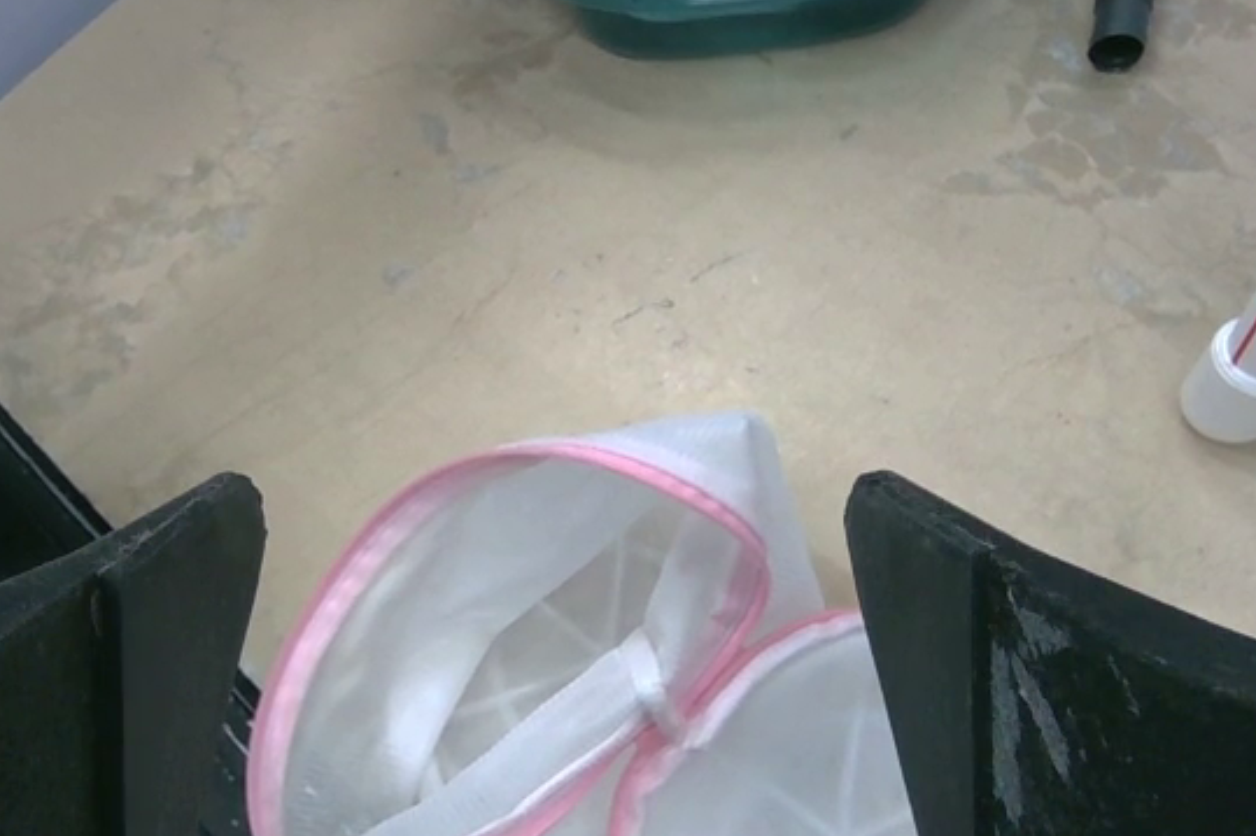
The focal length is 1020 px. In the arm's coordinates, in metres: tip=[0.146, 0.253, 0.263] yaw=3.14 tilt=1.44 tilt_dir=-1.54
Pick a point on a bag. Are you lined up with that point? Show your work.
Bag: pixel (511, 676)
Spot straight below the gripper: (706, 751)
Offset right in the image ≈ -0.078 m
Offset up in the image ≈ 0.041 m
Image right, in the arm's axes = (cos(yaw), sin(yaw)) = (cos(3.14), sin(3.14)) = (-1.000, 0.002)
Image up, in the arm's axes = (-sin(yaw), cos(yaw)) = (-0.002, -1.000)
Move = offset right * image right + offset up * image up = -0.078 * (-1.000, 0.002) + 0.041 * (-0.002, -1.000) = (0.078, -0.041) m
Goal = tip + move = (0.146, 0.253) + (0.078, -0.041) = (0.224, 0.212) m
Length of the move = sqrt(0.078^2 + (-0.041)^2) = 0.088 m
Lined up (within 0.02 m)? 0.088 >= 0.02, so no
